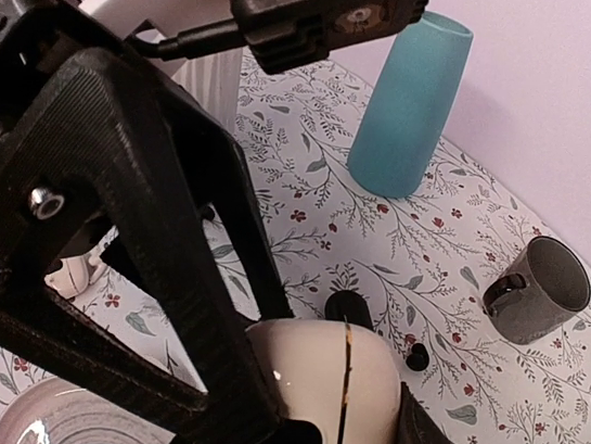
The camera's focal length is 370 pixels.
distance from the spot at pixel (292, 388) to the spot at pixel (127, 420) (centimetres) = 22.6
Euclidean the spot at pixel (321, 404)–the spot at pixel (213, 427) (centimetres) = 2.4
less depth (the spot at pixel (213, 427) vs the spot at pixel (538, 60)) = spot at pixel (213, 427)
estimated depth of the spot at pixel (321, 404) (centimetres) = 7.3
the spot at pixel (127, 420) distance to camera (centimetres) = 22.7
